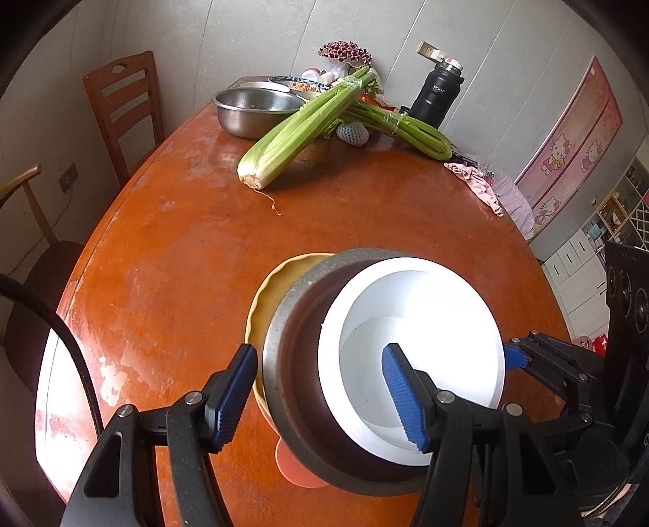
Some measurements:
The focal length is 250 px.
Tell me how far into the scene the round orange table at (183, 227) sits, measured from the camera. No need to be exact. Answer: 0.22 m
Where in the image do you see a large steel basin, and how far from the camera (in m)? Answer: (252, 110), 0.29 m
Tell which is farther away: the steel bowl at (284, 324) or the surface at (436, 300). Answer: the surface at (436, 300)
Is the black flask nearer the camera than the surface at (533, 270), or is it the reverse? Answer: the surface at (533, 270)
